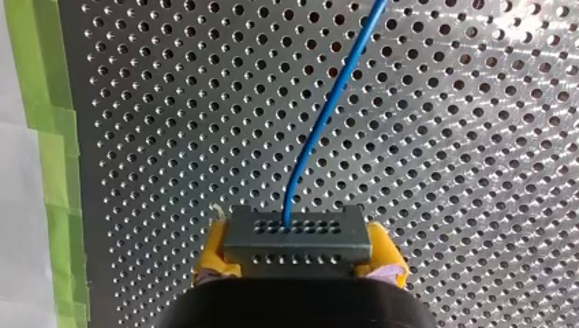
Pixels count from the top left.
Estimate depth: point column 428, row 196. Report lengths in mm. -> About 375mm
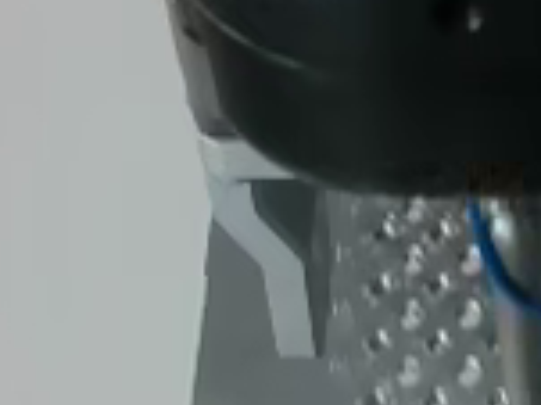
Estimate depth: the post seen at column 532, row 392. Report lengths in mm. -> About 280mm
